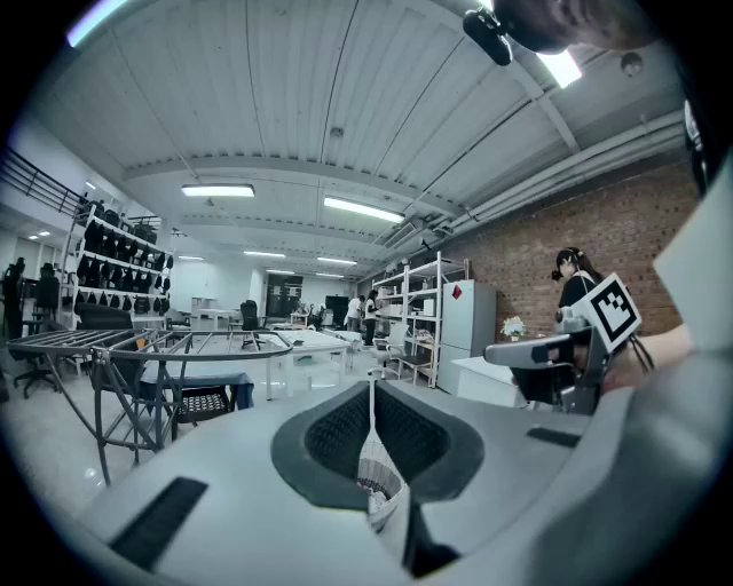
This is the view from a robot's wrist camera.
Need depth of the spot at pixel 290,279 from the camera. Give it in feet. A rough figure will do. Spell it out.

seventeen feet

Need depth of the spot at pixel 426,240 from the camera. Give it in feet. A rough figure will do. Spell it out.

eleven feet

Need depth of the spot at pixel 378,136 from the camera. Give it in feet. A rough figure will do. Spell it out.

five feet

Need depth of the spot at pixel 480,290 from the camera. Give it in feet. A rough figure will do. Spell it out.

six feet

Need depth of the spot at pixel 410,346 from the camera. Give it in feet. A rough figure will do. Spell it out.

ten feet

Need depth of the spot at pixel 209,319 from the camera. Give it in feet. A rough figure will do. Spell it out.

fifteen feet

